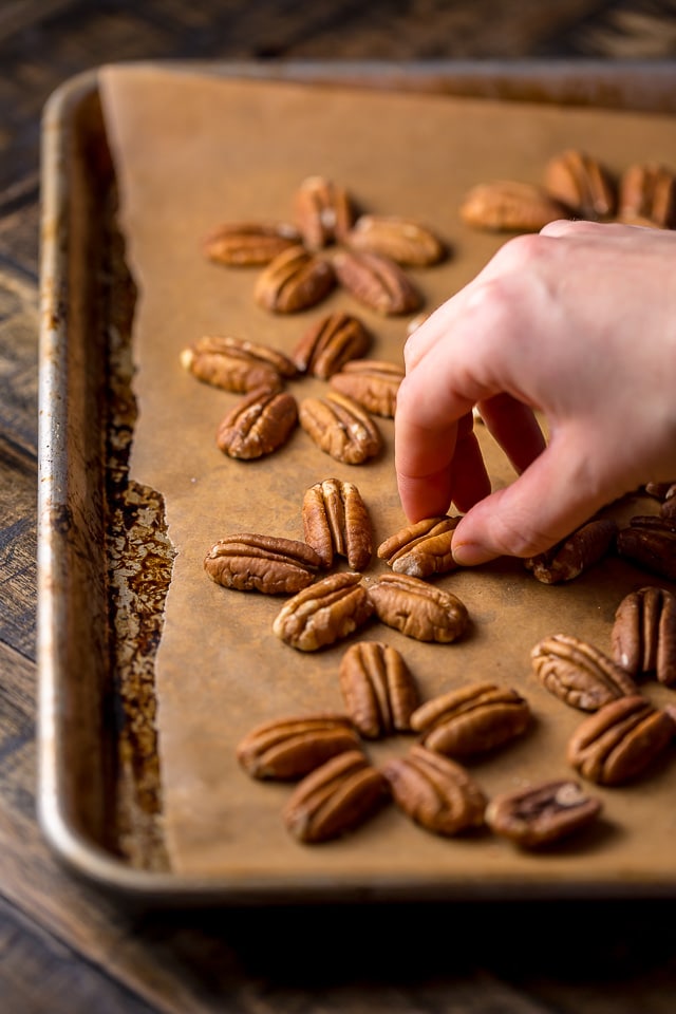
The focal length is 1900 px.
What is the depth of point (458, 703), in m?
0.50
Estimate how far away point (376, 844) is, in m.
0.48
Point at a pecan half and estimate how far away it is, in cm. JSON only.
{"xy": [295, 745], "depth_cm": 49.0}
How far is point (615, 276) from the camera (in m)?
0.48
